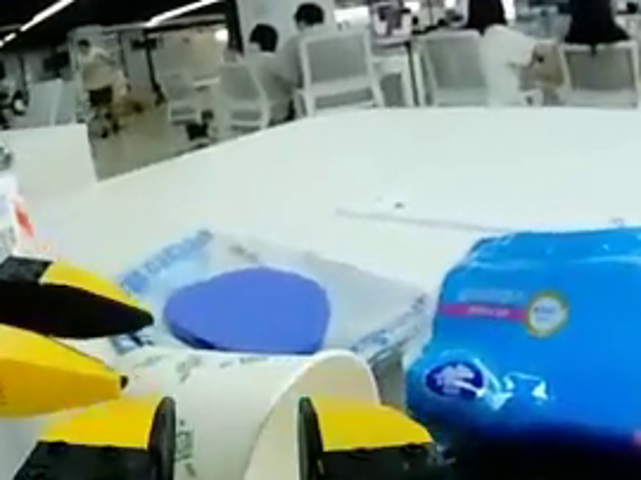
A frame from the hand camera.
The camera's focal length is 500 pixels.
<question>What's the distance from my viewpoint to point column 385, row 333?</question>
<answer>Roughly 22.4 centimeters</answer>
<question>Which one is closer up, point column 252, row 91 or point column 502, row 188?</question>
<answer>Point column 502, row 188</answer>
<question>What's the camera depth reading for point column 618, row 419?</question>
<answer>Roughly 14.7 centimeters</answer>
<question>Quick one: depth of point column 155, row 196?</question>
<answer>Roughly 64.0 centimeters</answer>
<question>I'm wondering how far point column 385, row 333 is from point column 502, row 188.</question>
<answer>Roughly 32.5 centimeters</answer>
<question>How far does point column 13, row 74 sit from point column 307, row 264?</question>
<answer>Roughly 526.8 centimeters</answer>
